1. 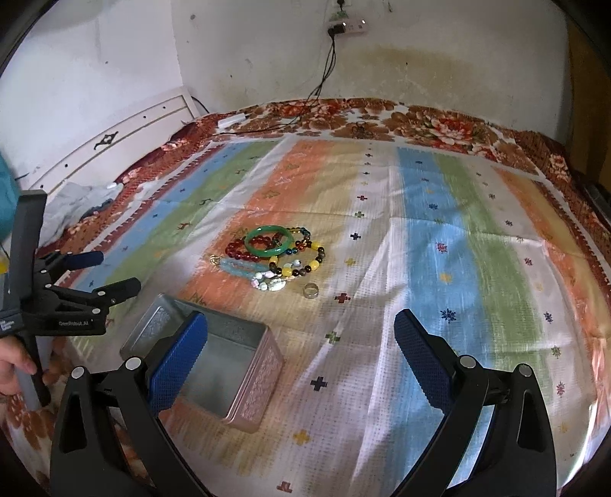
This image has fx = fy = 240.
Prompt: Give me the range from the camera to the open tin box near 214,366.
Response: The distance from the camera to the open tin box near 214,366 is 22.2 cm.

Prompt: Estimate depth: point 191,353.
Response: The distance from the camera to point 191,353 is 8.8 cm.

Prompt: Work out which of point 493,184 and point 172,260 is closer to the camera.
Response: Depth-wise, of point 493,184 and point 172,260, the nearer is point 172,260.

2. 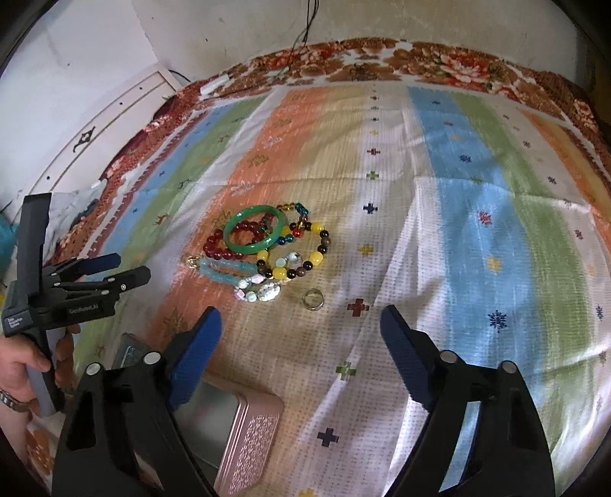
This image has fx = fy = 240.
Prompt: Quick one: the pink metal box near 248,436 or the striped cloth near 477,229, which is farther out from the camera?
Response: Comparing the striped cloth near 477,229 with the pink metal box near 248,436, the object at greater depth is the striped cloth.

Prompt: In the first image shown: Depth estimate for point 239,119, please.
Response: In camera coordinates, point 239,119 has a depth of 98.9 cm.

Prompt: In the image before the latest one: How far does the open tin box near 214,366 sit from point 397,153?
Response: Going straight from point 397,153 to the open tin box near 214,366 covers 67.1 cm.

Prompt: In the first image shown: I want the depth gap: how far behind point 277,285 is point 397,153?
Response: Relative to the camera, point 397,153 is deeper than point 277,285 by 29.8 cm.

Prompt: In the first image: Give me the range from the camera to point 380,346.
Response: From the lens, point 380,346 is about 22.6 cm away.

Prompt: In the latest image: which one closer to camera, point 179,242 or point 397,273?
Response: Of point 397,273 and point 179,242, the one nearer the lens is point 397,273.

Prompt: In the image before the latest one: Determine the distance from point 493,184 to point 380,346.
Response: The distance separating point 493,184 and point 380,346 is roughly 57.4 cm.

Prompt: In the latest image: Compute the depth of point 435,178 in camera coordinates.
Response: The distance between the camera and point 435,178 comes out to 25.6 cm.

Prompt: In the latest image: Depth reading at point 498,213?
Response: The distance between the lens and point 498,213 is 20.9 cm.

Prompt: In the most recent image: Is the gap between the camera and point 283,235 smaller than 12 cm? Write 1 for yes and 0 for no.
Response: 0

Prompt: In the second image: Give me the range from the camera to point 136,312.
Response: The z-distance from the camera to point 136,312 is 24.7 cm.

